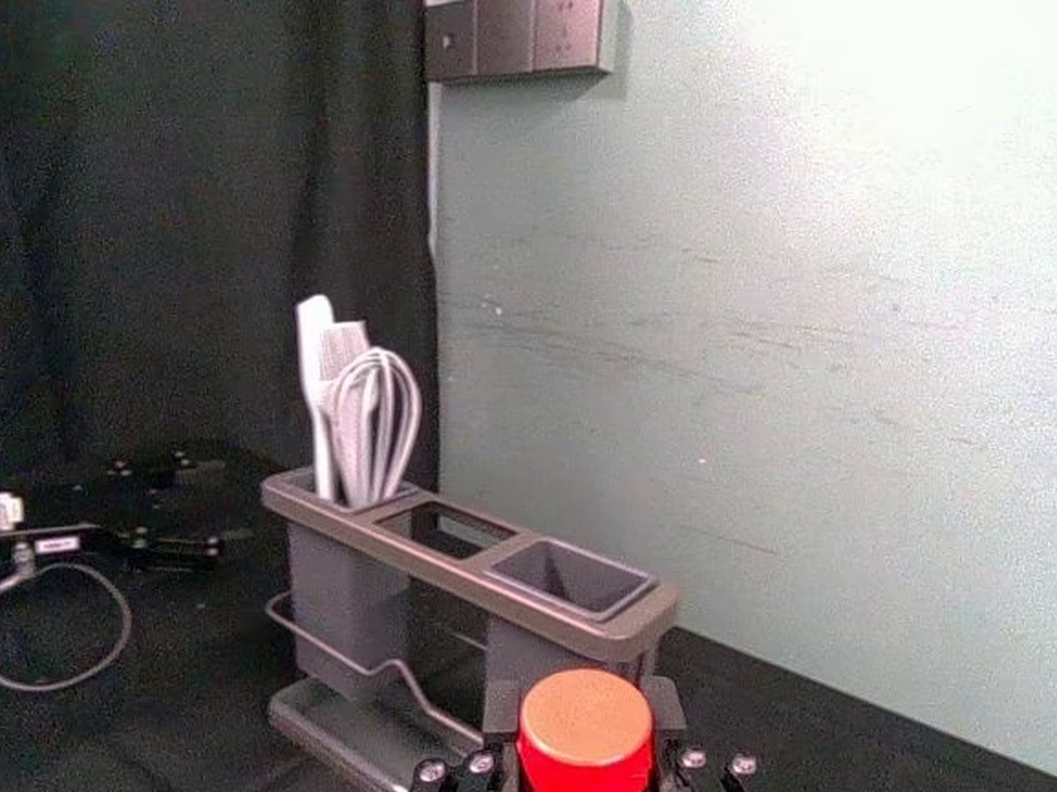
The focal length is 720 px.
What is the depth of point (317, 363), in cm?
39.0
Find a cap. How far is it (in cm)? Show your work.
Position in the image: (587, 723)
Edge pixels: (520, 755), (651, 755)
Apparent size = 651 − 520 = 131 px
True size ≈ 2.5 cm
Depth = focal length × true size ÷ apparent size = 720 × 2.5 ÷ 131 = 13.7 cm
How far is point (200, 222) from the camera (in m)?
0.869
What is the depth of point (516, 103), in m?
0.912
